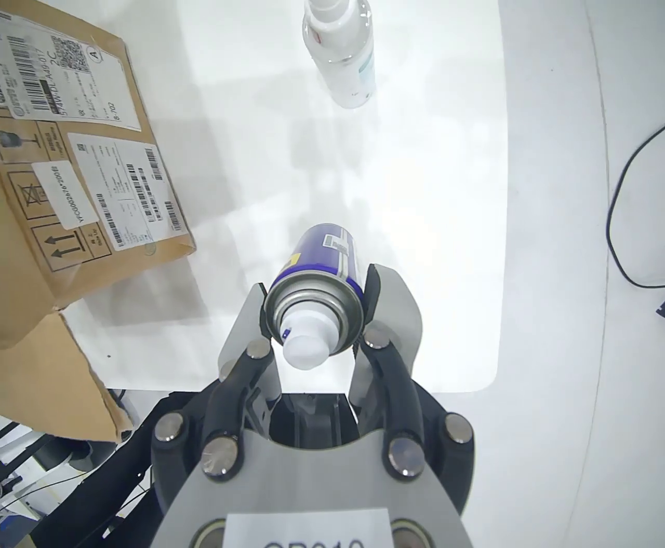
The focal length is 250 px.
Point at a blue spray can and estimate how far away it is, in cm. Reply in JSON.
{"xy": [315, 297], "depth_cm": 9.9}
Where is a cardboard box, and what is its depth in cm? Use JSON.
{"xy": [91, 214], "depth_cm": 19.6}
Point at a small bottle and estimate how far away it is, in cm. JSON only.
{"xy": [338, 31], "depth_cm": 11.5}
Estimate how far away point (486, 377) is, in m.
0.283
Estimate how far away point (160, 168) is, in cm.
27.0
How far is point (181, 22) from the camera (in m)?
0.216
